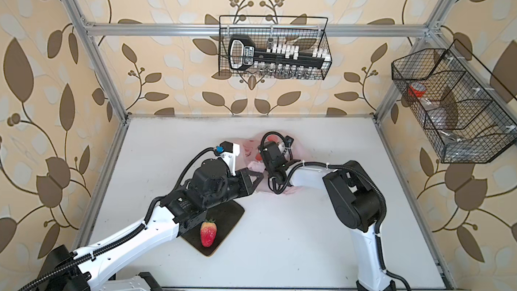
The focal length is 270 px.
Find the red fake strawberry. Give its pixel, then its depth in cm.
(209, 228), 84.9 cm
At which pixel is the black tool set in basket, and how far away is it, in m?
(243, 54), 0.860 m
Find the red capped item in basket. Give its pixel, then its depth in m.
(418, 89), 0.899 m
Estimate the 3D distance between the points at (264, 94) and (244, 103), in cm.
9.9
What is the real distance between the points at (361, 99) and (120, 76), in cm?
104.1
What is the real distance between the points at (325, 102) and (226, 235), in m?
0.73
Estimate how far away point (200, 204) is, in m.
0.58
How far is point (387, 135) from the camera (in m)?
1.22
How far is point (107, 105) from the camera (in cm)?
115.9
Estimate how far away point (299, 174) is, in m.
0.71
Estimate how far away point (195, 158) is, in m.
0.75
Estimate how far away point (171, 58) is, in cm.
104.1
